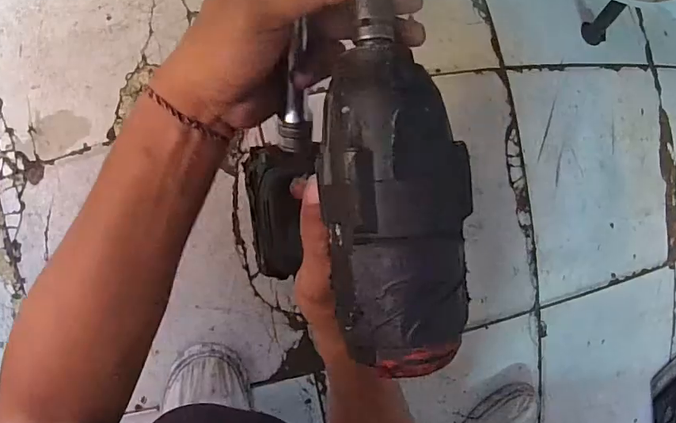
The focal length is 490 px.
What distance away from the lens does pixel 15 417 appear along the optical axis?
0.231 m

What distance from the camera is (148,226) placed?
258 millimetres

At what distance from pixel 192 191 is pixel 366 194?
0.116 meters

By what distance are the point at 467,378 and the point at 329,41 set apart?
0.463 m

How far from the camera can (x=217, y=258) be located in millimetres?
500

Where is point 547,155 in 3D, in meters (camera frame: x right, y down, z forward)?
(0.268, -0.079, 0.584)

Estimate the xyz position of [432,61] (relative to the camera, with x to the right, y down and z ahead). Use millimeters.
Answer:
(111, -173, 536)

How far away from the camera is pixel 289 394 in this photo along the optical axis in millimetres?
534

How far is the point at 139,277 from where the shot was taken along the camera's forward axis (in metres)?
0.262

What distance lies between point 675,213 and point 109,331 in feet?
2.616

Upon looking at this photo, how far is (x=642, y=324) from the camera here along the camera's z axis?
648 millimetres

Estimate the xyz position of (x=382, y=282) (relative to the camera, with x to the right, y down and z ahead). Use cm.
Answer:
(2.0, 3.2, 22.1)

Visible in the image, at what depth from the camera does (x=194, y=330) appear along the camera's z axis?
0.496 m

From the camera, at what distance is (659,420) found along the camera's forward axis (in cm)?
67.5

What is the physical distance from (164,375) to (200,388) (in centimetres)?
5.2

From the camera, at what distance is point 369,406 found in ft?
1.024
